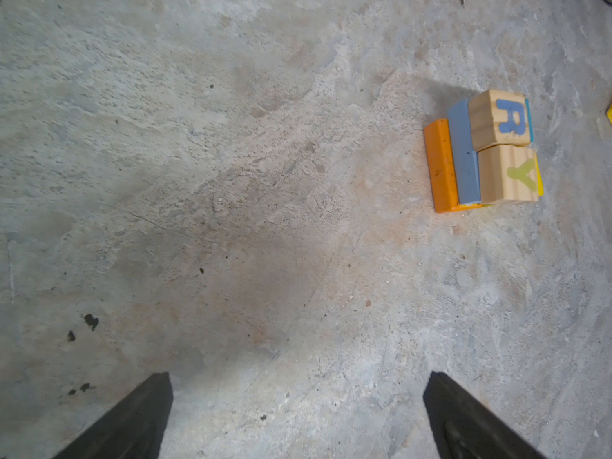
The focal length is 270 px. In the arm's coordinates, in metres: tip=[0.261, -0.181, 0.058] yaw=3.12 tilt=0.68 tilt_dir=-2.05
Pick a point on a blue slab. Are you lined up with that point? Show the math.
Blue slab: at (465, 157)
Spot straight below the gripper: (261, 347)
Gap right in the image ≈ 0.122 m
Gap up in the image ≈ 0.104 m
Image right, in the arm's axes = (cos(yaw), sin(yaw)) = (cos(3.12), sin(3.12)) = (-1.000, 0.022)
Image up, in the arm's axes = (-sin(yaw), cos(yaw)) = (-0.022, -1.000)
Move = gap right * image right + gap up * image up = 0.122 * (-1.000, 0.022) + 0.104 * (-0.022, -1.000) = (-0.124, -0.101) m
Goal = tip + move = (0.261, -0.181) + (-0.124, -0.101) = (0.137, -0.282) m
Distance to move = sqrt((-0.124)^2 + (-0.101)^2) = 0.160 m
Lined up (within 0.02 m)? 0.160 >= 0.02, so no
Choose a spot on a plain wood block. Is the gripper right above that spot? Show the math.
Plain wood block: at (496, 109)
Spot straight below the gripper: (261, 347)
Gap right in the image ≈ 0.122 m
Gap up in the image ≈ 0.123 m
Image right, in the arm's axes = (cos(yaw), sin(yaw)) = (cos(3.12), sin(3.12)) = (-1.000, 0.022)
Image up, in the arm's axes = (-sin(yaw), cos(yaw)) = (-0.022, -1.000)
Move = gap right * image right + gap up * image up = 0.122 * (-1.000, 0.022) + 0.123 * (-0.022, -1.000) = (-0.125, -0.120) m
Goal = tip + move = (0.261, -0.181) + (-0.125, -0.120) = (0.136, -0.301) m
Distance to move = sqrt((-0.125)^2 + (-0.120)^2) = 0.173 m
Lined up (within 0.02 m)? 0.173 >= 0.02, so no
